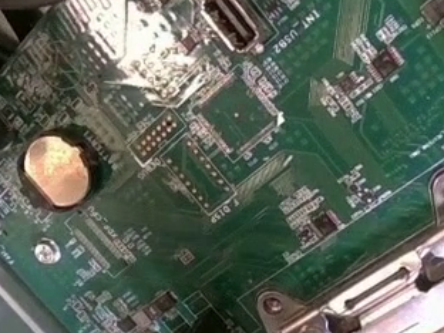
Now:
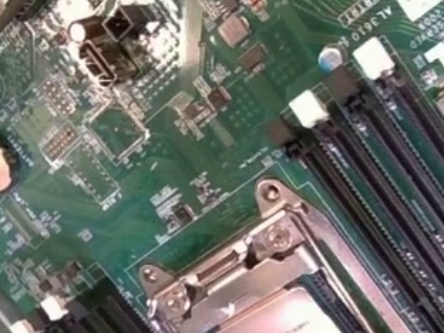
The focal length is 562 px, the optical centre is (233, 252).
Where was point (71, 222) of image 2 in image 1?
[166, 241]
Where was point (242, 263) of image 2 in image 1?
[413, 284]
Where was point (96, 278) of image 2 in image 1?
[196, 311]
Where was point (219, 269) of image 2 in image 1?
[379, 293]
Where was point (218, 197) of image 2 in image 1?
[376, 197]
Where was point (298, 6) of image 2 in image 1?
out of view
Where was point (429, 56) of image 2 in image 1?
out of view
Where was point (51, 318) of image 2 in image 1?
out of view
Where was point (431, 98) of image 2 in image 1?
out of view
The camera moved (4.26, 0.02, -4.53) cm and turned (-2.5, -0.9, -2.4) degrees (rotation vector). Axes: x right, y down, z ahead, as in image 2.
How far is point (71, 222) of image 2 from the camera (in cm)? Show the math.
In image 1: (166, 241)
Lens distortion: small
Without the rotation = (166, 241) rotated by (2.5, 0.9, 2.4) degrees = (176, 214)
Disparity in x = 176 − 71 = 105 px
Pixels from centre = 176 − 233 = -57 px
Depth = (focal length × move right − pixels from centre × move ahead) / disparity = (562 × 4.26 − (-57) × (-4.53)) / 105 = (2394.12 − 258.21) / 105 = 2135.91 / 105 = 20.3 cm
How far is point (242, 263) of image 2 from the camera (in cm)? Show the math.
In image 1: (413, 284)
Lens distortion: small
Without the rotation = (413, 284) rotated by (2.5, 0.9, 2.4) degrees = (421, 267)
Disparity in x = 421 − 242 = 179 px
Pixels from centre = 421 − 233 = 188 px
Depth = (focal length × move right − pixels from centre × move ahead) / disparity = (562 × 4.26 − 188 × (-4.53)) / 179 = (2394.12 − (-851.64)) / 179 = 3245.76 / 179 = 18.1 cm
